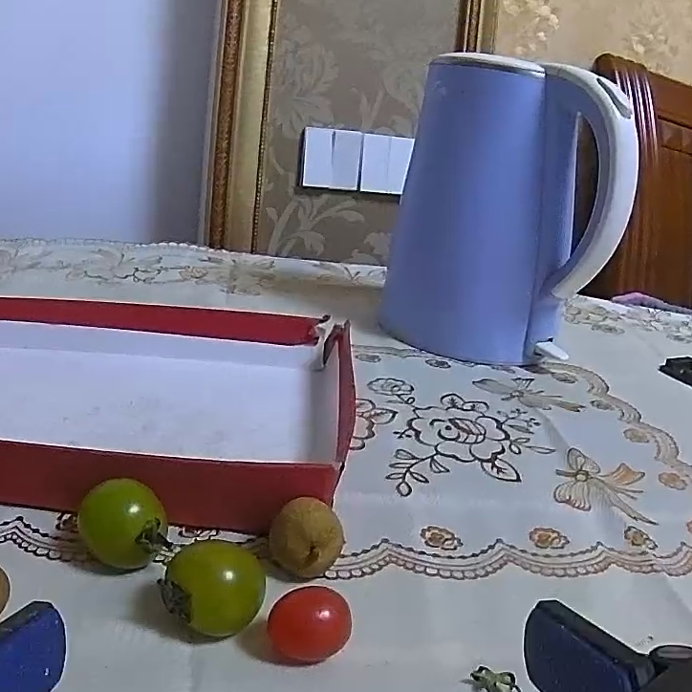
To swap the red cherry tomato located at (309, 624) and the blue kettle, which way should someone at the camera slide the red cherry tomato located at (309, 624), right or left?
=> right
Assuming identical actual sizes, which would cover more pixels: the blue kettle or the red cherry tomato located at (309, 624)?
=> the red cherry tomato
On a slide of this picture viewed from its printed side, which way from the blue kettle is the red cherry tomato located at (309, 624), left or right?
=> left
To bring the camera into contact with one of the blue kettle or the red cherry tomato located at (309, 624), which needs more travel?
=> the blue kettle
Would the right arm have the shorter reach to the red tray located at (75, 474), if arms stood at the photo's left and right edges?
=> no
